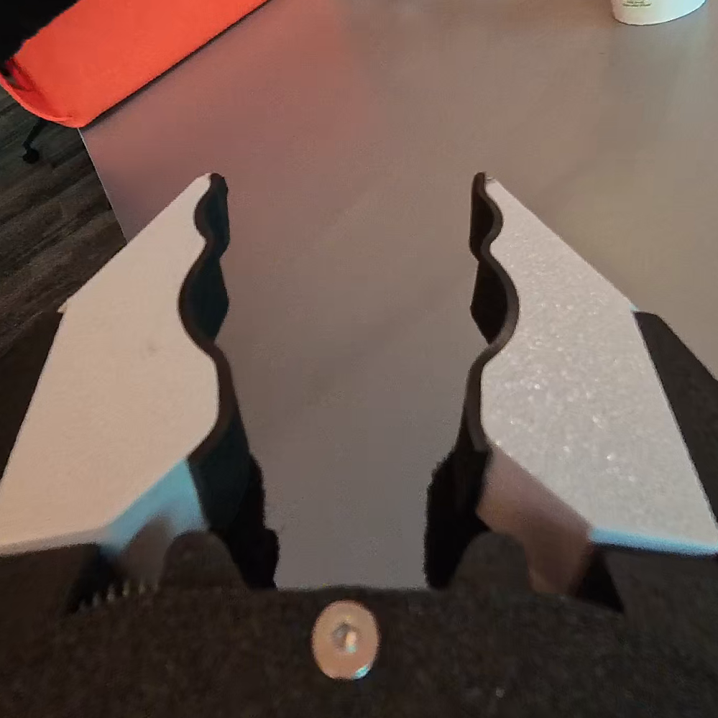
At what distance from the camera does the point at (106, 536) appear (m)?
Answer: 0.067 m
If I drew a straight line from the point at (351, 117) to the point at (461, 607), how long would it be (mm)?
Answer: 456 mm
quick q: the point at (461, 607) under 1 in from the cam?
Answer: nope
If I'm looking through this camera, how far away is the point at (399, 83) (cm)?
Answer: 45.6 cm
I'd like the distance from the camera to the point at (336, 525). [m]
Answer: 0.265 m
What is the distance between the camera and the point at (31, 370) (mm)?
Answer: 83 mm
